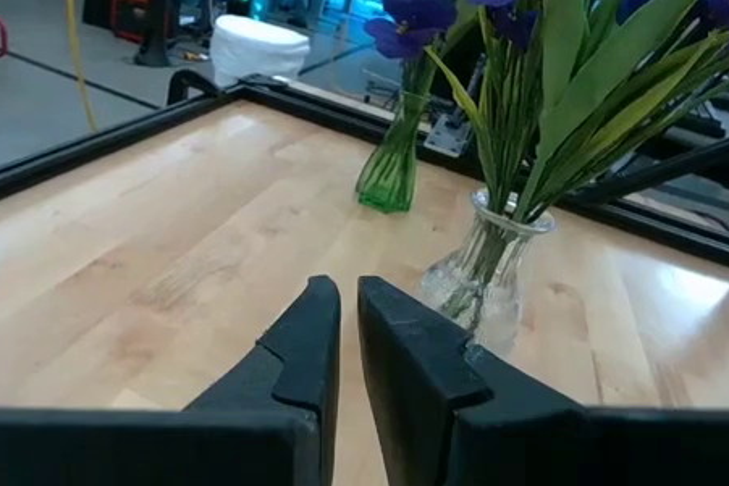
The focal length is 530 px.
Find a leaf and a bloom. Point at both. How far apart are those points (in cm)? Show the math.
Leaf: pixel (563, 26), depth: about 21.3 cm
Bloom: pixel (424, 12), depth: about 19.8 cm
Offset across the image: about 6.1 cm
Depth offset = 21.3 - 19.8 = 1.5 cm
Distance = sqrt(offset across the image^2 + depth offset^2) = sqrt(6.1^2 + 1.5^2) = 6.3 cm
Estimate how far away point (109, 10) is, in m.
4.310
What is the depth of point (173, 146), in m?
0.606
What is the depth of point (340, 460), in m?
0.293
